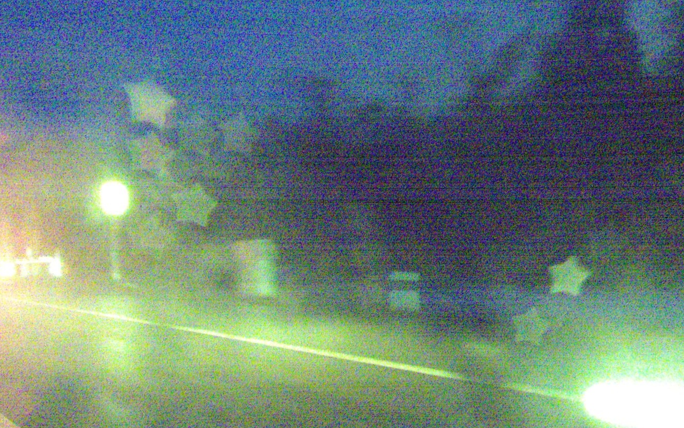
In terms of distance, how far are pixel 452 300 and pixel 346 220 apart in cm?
742

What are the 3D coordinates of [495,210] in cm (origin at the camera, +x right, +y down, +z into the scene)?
(554, -15, 1831)

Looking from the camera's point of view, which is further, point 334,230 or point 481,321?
point 334,230

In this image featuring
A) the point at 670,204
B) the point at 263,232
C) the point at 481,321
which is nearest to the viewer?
the point at 481,321

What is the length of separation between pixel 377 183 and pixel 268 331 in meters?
7.40

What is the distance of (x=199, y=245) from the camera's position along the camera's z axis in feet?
98.7

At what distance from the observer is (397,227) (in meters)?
20.4

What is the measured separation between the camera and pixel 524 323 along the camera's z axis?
395 inches

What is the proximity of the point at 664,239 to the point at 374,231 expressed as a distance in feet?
33.0

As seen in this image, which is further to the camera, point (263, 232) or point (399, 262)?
point (263, 232)

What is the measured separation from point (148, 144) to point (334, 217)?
6891 centimetres

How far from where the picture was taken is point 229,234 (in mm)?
29754

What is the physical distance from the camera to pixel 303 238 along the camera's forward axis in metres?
25.6

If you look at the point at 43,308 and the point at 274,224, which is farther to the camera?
the point at 274,224

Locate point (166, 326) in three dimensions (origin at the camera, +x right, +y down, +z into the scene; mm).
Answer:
(-3547, 2239, 10905)

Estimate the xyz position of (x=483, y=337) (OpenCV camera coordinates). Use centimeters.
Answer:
(448, 378, 1591)

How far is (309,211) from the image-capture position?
83.9ft

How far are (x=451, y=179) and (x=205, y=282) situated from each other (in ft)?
41.6

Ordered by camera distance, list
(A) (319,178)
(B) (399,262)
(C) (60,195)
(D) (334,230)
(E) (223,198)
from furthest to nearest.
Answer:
1. (C) (60,195)
2. (E) (223,198)
3. (A) (319,178)
4. (D) (334,230)
5. (B) (399,262)

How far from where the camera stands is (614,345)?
1275cm

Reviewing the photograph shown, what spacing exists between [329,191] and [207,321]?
14.0 m

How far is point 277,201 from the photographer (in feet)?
97.9

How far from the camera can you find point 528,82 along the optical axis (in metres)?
1.24
